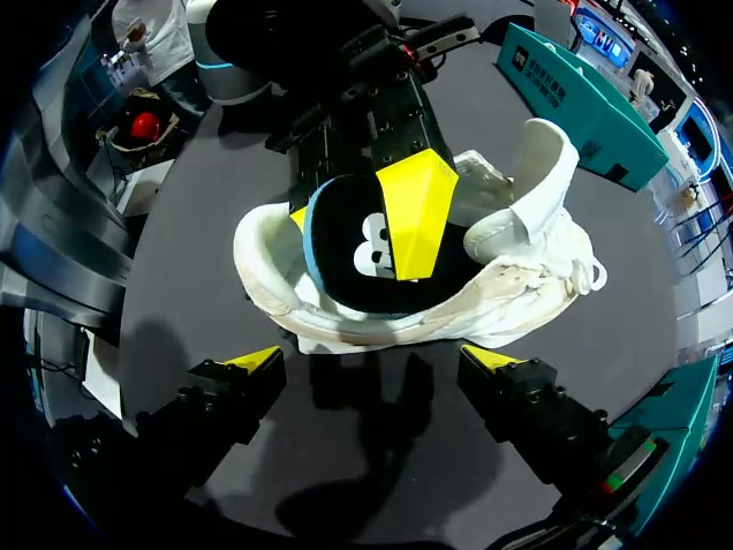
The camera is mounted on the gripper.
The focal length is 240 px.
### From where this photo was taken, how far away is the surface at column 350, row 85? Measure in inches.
3.6

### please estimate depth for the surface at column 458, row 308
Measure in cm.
10.2

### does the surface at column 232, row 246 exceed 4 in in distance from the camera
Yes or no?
yes

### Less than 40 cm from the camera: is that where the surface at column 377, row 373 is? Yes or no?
yes

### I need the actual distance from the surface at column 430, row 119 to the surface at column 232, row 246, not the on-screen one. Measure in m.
0.215

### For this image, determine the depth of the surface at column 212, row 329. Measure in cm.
19.1

